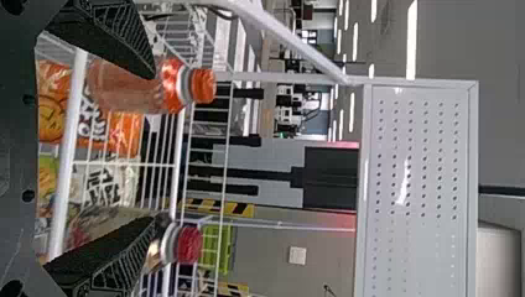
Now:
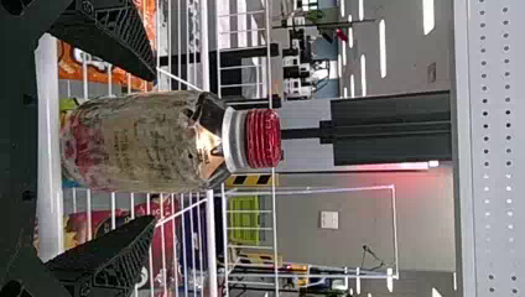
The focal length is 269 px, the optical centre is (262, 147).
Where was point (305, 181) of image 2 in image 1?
[278, 215]
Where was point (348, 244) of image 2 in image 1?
[313, 281]
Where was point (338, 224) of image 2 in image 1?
[305, 260]
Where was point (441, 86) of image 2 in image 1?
hidden
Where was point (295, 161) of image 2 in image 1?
[271, 195]
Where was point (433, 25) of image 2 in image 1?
[415, 78]
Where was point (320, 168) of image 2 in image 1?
[292, 206]
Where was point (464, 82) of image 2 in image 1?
[366, 187]
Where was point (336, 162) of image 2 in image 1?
[304, 205]
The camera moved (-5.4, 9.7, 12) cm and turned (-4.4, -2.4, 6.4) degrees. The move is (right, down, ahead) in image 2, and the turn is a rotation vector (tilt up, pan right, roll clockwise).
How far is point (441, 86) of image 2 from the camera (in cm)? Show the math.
In image 1: hidden, so can't triangulate
Estimated depth ≈ 330.6 cm
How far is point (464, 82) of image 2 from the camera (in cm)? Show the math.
In image 1: (366, 187)
Lens distortion: small
Corrected for the turn = (366, 187) rotated by (4.4, 2.4, -6.4) degrees = (381, 154)
Shift in x = 381 - 464 = -83 px
Pixels from centre = 381 - 262 = 119 px
Depth = (focal length · move right - pixels from centre · move ahead) / shift = (269 · (-5.4) - 119 · 12) / (-83) = (-1452.6 - 1428) / (-83) = -2880.6 / (-83) = 34.7 cm
